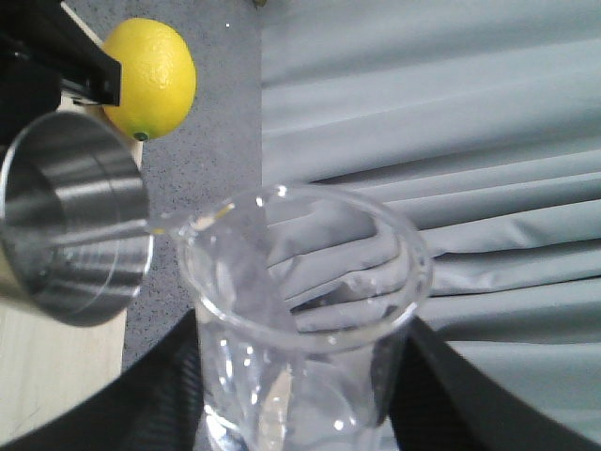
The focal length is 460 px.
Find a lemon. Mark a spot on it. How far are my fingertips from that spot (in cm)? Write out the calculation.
Where the fingertips would meet: at (306, 340), depth ≈ 11.7 cm
Lemon: at (153, 55), depth ≈ 29.3 cm
Ahead = object depth - fingertip depth = 29.3 - 11.7 = 17.6 cm
Right of the fingertips ≈ -9.6 cm
Down from the fingertips ≈ -13.3 cm
Straight-line distance = √(ahead² + right² + down²) = √(17.6² + (-9.6)² + (-13.3)²) = 24.1 cm
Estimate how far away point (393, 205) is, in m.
0.624
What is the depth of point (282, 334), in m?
0.076
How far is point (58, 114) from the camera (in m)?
0.096
